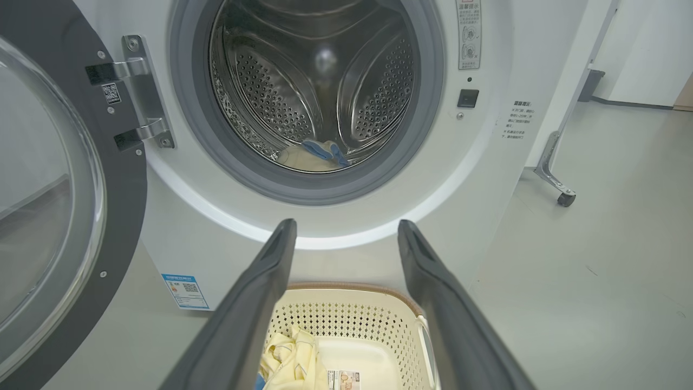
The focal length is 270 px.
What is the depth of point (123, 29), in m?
0.285
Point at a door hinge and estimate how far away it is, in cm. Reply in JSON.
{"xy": [133, 71], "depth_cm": 29.6}
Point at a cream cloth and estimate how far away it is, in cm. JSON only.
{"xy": [292, 369], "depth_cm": 41.3}
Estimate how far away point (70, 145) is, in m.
0.215
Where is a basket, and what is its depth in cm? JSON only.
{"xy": [364, 321], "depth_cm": 51.5}
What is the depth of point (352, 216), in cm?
43.3
